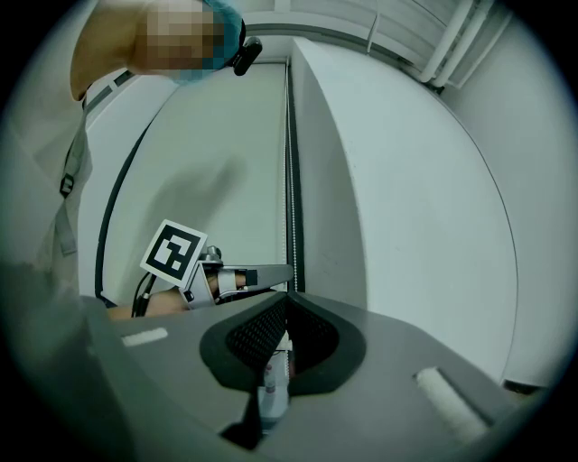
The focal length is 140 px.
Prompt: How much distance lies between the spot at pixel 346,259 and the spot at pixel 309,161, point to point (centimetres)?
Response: They're about 20.6 centimetres apart.

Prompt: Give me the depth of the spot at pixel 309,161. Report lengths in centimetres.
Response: I'd say 24.3 centimetres.

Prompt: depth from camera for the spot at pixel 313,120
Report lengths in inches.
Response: About 7.4 inches.

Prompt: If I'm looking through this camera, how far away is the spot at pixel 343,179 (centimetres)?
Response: It's 10.6 centimetres away.

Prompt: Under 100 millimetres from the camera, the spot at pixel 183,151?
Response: no

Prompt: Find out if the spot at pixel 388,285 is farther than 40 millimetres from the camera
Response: yes

